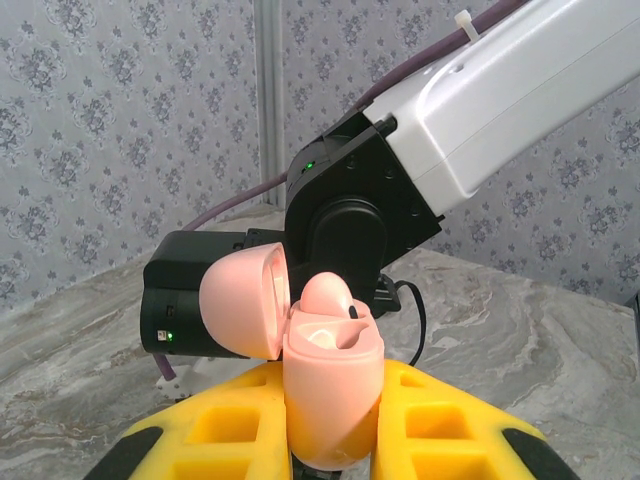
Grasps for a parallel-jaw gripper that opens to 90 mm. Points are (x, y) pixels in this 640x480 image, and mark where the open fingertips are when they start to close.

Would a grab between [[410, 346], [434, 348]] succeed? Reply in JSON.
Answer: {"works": false, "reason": "off_balance"}

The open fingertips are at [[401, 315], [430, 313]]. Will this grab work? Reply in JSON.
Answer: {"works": true}

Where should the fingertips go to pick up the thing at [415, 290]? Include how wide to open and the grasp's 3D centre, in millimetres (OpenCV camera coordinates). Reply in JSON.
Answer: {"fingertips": [[406, 319], [427, 320]], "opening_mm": 28, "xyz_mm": [131, 105, 516]}

